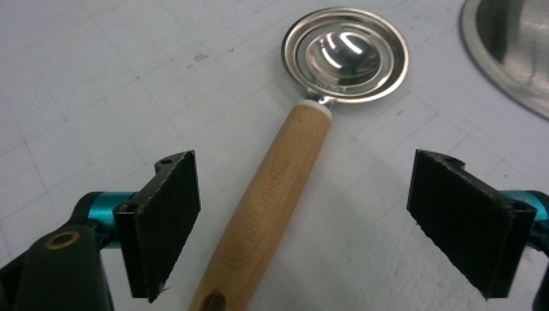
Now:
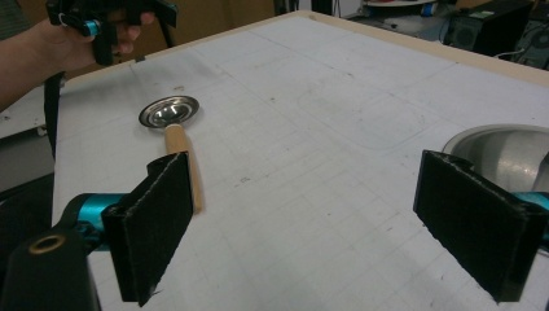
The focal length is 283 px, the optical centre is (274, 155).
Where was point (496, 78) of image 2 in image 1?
out of view
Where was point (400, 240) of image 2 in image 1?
[413, 125]
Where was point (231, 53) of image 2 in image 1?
out of view
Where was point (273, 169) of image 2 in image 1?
[239, 40]
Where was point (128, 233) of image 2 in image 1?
on the gripper
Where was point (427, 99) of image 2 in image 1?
out of view
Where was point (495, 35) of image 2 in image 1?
out of view
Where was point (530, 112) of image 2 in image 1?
out of view
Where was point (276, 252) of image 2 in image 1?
[255, 151]
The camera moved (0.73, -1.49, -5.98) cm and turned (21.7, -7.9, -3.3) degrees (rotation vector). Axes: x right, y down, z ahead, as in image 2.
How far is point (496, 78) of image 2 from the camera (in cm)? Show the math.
In image 1: out of view, so can't triangulate
Estimated depth ≈ 33.9 cm
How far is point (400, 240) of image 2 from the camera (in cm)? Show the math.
In image 1: (413, 125)
Lens distortion: small
With the camera's turn undone = (413, 125) rotated by (-21.7, 7.9, 3.3) degrees = (471, 247)
Shift in x = 471 − 400 = 71 px
Pixels from centre = 471 − 274 = 197 px
Depth = (focal length × move right − pixels from centre × move ahead) / shift = (283 × 0.73 − 197 × (-5.98)) / 71 = (206.59 − (-1178.06)) / 71 = 1384.65 / 71 = 19.5 cm
